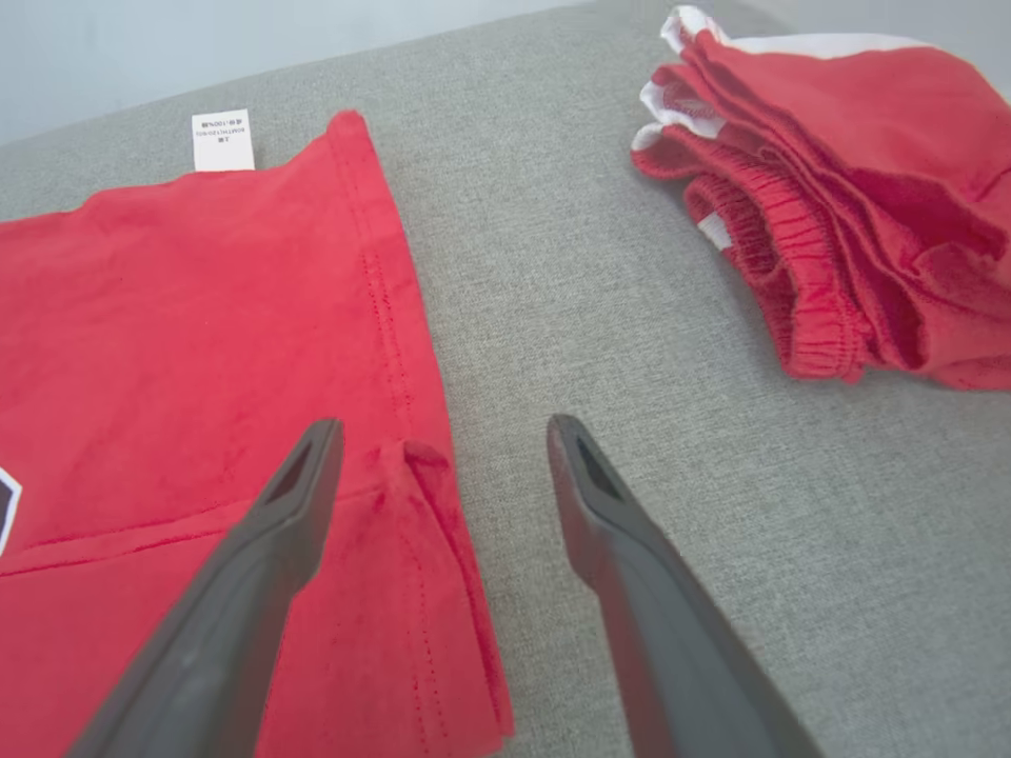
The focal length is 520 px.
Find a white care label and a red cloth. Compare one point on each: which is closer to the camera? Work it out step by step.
White care label: at (220, 130), depth ≈ 25.0 cm
Red cloth: at (88, 359), depth ≈ 18.8 cm
Compare the depths: 18.8 < 25.0
Closer: red cloth
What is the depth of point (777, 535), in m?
0.153
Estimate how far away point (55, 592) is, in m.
0.155
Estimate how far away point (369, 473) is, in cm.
15.9
